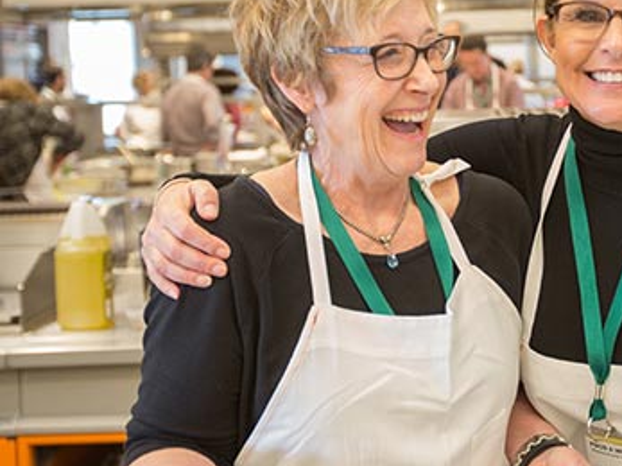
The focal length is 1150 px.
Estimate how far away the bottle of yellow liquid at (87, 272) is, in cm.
254.9
